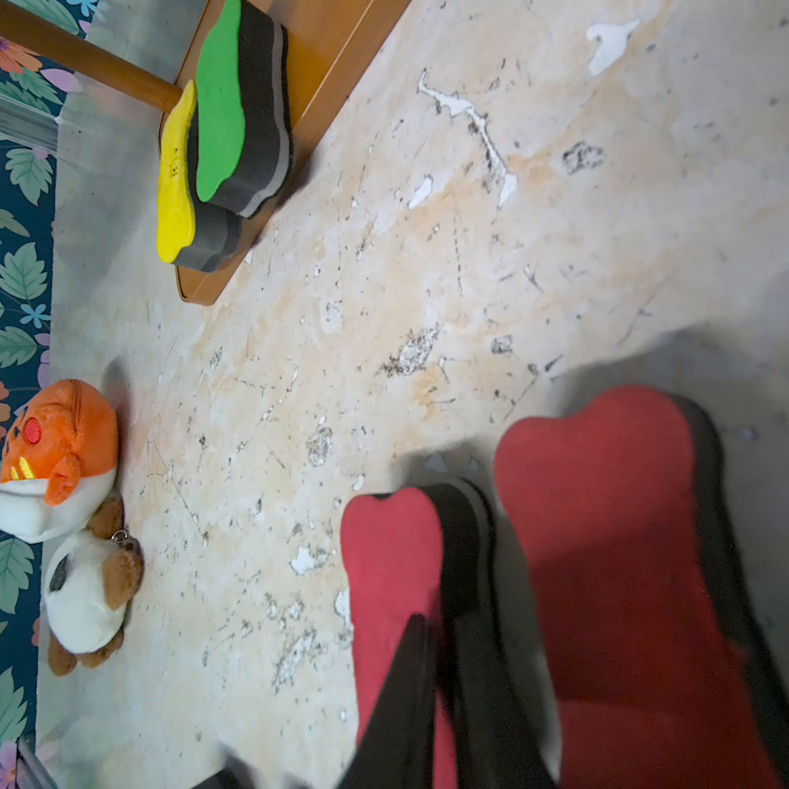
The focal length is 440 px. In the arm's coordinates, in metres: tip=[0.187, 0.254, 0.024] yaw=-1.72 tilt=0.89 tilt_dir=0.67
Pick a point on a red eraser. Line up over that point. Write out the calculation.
Red eraser: at (387, 567)
Going straight down, the gripper lands at: (487, 608)
Offset right in the image ≈ -0.012 m
Offset up in the image ≈ 0.011 m
Image right, in the arm's axes = (cos(yaw), sin(yaw)) = (cos(-1.72), sin(-1.72)) = (-0.149, -0.989)
Image up, in the arm's axes = (-sin(yaw), cos(yaw)) = (0.989, -0.149)
Move = offset right · image right + offset up · image up = -0.012 · (-0.149, -0.989) + 0.011 · (0.989, -0.149) = (0.013, 0.010) m
Goal = tip + move = (0.187, 0.254) + (0.013, 0.010) = (0.200, 0.264) m
Length of the move = √(0.013² + 0.010²) = 0.016 m
Lined up before the move (within 0.02 m)? 0.016 < 0.02, so yes
